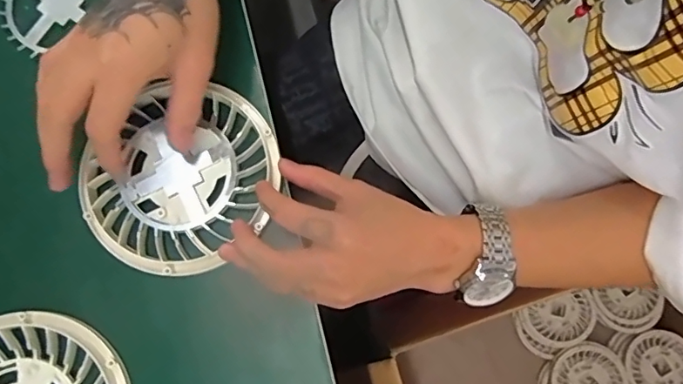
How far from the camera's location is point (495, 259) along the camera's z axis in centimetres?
33.5

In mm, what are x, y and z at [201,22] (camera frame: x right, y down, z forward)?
(-83, -100, 301)

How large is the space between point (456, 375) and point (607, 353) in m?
0.288

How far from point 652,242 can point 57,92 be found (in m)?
0.381

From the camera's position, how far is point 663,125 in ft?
0.941

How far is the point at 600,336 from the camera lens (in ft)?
3.405

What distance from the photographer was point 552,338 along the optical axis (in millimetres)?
1008

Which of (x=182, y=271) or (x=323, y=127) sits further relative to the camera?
(x=323, y=127)

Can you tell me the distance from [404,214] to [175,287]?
0.540 ft

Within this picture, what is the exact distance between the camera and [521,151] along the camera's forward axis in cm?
40.2

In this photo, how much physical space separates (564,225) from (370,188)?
0.160 metres

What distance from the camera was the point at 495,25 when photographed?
15.01 inches

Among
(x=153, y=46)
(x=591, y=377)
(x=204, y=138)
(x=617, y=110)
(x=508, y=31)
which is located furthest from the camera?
(x=591, y=377)

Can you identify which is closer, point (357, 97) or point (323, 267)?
point (323, 267)

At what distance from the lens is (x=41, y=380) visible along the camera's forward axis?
31.1 cm

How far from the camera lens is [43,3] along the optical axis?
37.0cm

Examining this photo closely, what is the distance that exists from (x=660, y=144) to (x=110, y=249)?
343 mm

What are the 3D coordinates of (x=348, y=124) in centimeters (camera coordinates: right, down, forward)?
(0.5, -6.0, 45.2)

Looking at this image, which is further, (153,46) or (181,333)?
(181,333)

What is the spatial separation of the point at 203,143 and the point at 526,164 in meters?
0.248

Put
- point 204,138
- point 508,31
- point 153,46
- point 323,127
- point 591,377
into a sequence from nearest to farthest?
point 153,46 → point 204,138 → point 508,31 → point 323,127 → point 591,377

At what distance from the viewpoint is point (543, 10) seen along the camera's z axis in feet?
1.146

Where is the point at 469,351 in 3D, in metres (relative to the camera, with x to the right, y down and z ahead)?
(0.262, 0.328, 1.038)
